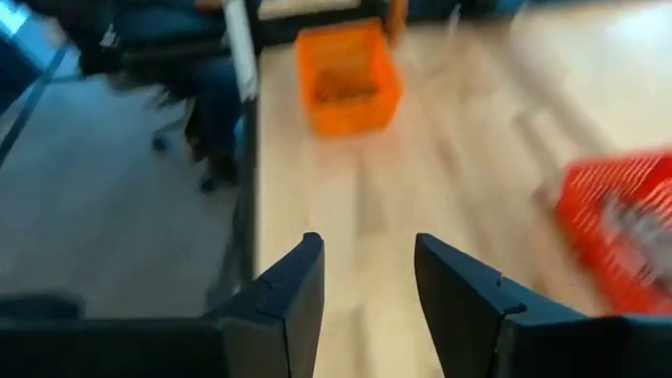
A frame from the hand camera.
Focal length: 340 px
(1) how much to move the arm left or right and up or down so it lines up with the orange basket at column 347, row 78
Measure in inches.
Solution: 0.2 inches to the left, 1.4 inches up
